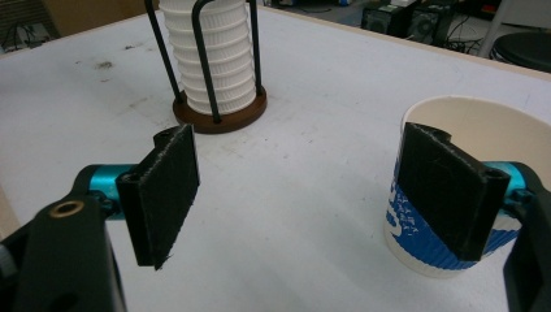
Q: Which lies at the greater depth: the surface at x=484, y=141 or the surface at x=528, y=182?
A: The surface at x=484, y=141.
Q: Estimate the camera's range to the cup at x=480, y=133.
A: 168mm.
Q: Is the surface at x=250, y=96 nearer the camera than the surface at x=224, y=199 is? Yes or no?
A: No.
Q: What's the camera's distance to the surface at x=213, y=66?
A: 262mm.
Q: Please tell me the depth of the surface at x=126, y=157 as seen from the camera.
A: 271mm.
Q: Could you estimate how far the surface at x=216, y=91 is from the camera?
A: 278mm.
